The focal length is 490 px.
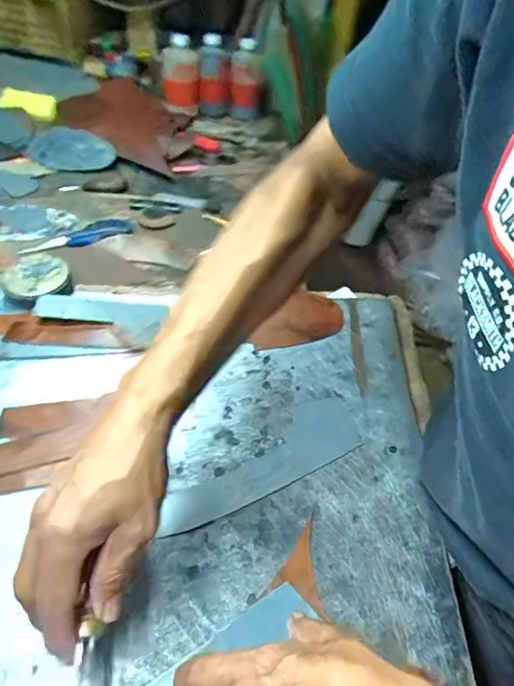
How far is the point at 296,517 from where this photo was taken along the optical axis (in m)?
0.405

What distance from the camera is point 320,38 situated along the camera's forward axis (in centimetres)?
110.4

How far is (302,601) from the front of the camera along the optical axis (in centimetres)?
35.5

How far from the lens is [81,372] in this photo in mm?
501

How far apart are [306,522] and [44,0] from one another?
1.035 m

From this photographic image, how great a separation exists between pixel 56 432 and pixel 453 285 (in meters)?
1.581

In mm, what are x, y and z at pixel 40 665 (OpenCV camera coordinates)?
(-143, 213, 322)

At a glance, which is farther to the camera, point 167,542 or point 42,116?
point 42,116

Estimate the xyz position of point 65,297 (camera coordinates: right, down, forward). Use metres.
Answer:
(-0.217, -0.051, 0.549)

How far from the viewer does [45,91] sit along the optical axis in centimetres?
104.6

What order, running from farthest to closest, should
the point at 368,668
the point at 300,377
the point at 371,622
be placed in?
1. the point at 300,377
2. the point at 371,622
3. the point at 368,668

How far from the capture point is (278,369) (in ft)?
1.691

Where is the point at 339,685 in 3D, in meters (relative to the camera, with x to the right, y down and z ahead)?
(0.040, 0.167, 0.238)

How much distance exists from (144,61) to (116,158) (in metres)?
0.369

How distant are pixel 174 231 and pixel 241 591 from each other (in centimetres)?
52.0

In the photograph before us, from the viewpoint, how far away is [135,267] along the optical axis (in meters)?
0.664

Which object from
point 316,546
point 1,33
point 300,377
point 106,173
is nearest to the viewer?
point 316,546

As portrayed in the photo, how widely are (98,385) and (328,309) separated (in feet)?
0.869

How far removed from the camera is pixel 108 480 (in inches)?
11.13

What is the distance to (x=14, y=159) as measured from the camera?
0.857m

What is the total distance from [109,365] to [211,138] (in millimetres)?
688

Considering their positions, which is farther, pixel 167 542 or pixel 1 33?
pixel 1 33

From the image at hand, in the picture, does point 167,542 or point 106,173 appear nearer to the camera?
point 167,542
